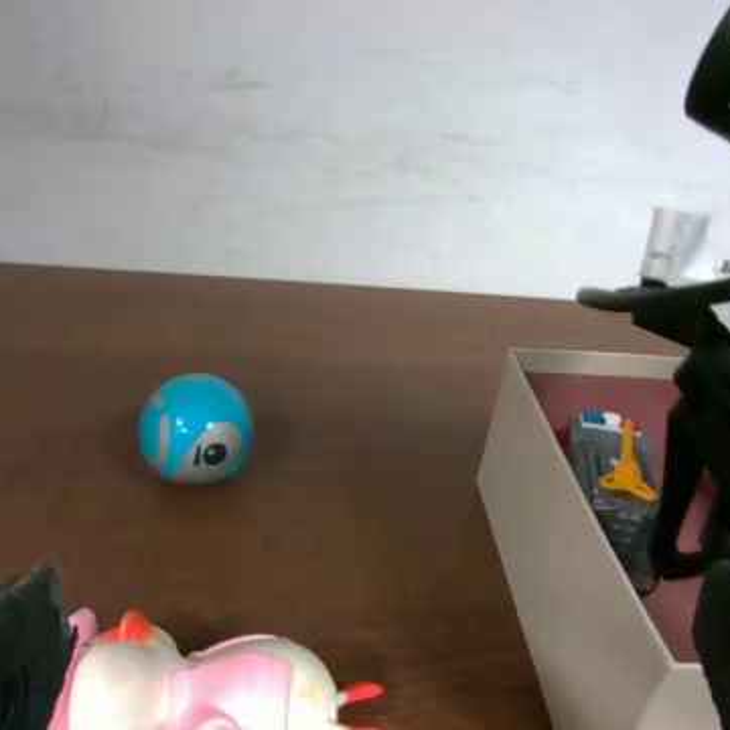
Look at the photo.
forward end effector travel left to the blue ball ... 216mm
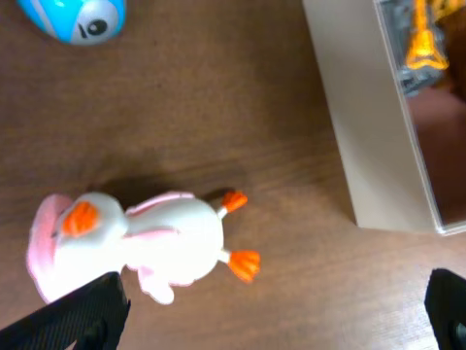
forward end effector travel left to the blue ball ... 137mm
